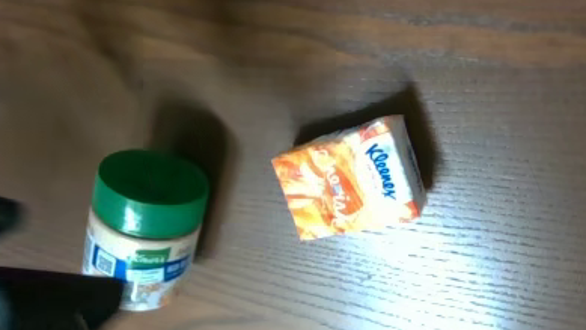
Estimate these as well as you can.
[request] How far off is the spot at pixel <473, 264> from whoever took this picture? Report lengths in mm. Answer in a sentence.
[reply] The distance from the camera to the spot at pixel <473, 264> is 264 mm.
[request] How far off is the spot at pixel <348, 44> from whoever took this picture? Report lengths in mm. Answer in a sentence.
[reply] The distance from the camera to the spot at pixel <348, 44> is 261 mm.
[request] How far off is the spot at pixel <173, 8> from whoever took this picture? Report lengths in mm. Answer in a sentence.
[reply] The distance from the camera to the spot at pixel <173, 8> is 303 mm.
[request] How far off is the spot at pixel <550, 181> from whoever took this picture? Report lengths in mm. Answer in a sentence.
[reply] The distance from the camera to the spot at pixel <550, 181> is 234 mm.
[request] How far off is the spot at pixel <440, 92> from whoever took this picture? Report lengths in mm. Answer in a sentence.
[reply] The distance from the camera to the spot at pixel <440, 92> is 247 mm.
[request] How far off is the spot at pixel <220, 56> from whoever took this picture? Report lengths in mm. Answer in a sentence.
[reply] The distance from the camera to the spot at pixel <220, 56> is 298 mm.
